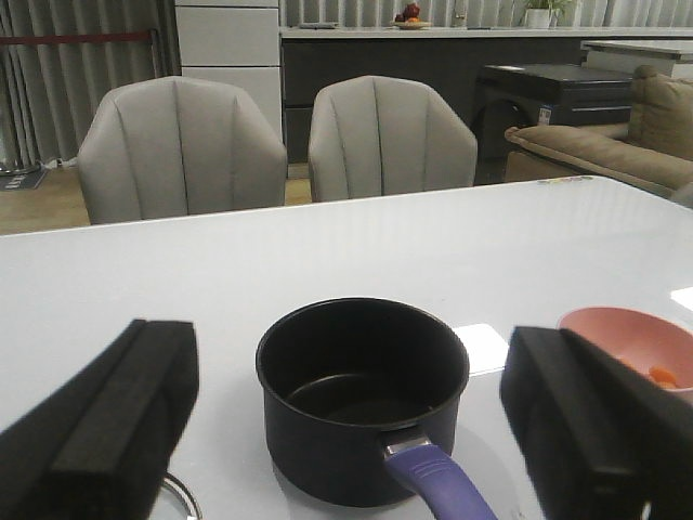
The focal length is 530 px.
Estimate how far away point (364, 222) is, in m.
0.905
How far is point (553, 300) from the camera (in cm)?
68.1
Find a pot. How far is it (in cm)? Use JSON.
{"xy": [364, 376], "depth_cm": 52.0}
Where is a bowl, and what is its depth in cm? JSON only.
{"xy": [645, 341], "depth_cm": 53.5}
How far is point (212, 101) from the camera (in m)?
1.351
